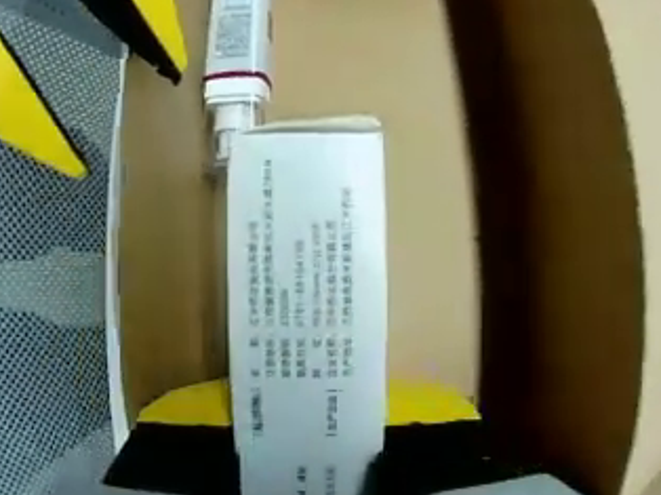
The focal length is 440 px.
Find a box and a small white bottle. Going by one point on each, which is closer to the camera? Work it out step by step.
Box: at (527, 15), depth ≈ 16.0 cm
Small white bottle: at (236, 78), depth ≈ 18.8 cm
Compare the depths: 16.0 < 18.8
Answer: box
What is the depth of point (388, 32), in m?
0.21
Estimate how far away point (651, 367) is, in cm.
9.8
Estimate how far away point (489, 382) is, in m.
0.18
